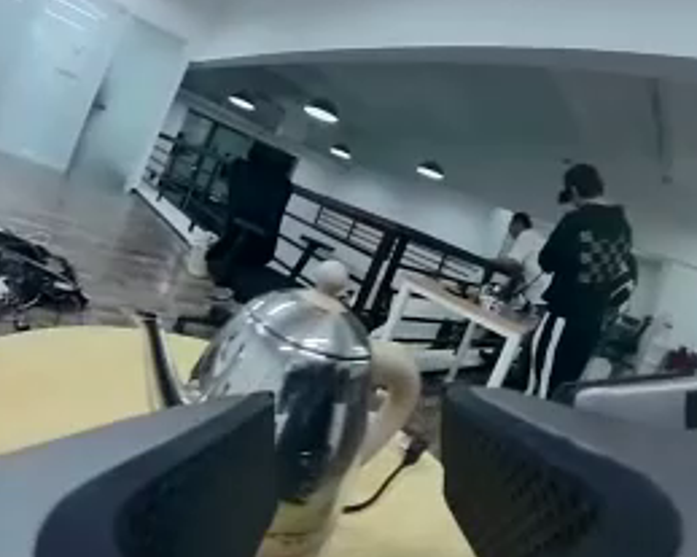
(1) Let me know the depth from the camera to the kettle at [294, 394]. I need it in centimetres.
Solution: 23.6 cm
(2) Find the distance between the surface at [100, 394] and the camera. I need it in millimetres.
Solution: 365 mm
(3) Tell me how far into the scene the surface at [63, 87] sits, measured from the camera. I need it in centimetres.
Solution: 381.2 cm
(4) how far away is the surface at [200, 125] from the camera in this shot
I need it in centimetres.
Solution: 507.8 cm
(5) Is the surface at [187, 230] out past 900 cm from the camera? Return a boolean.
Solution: false
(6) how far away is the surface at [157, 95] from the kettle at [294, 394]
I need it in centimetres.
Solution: 554.0 cm
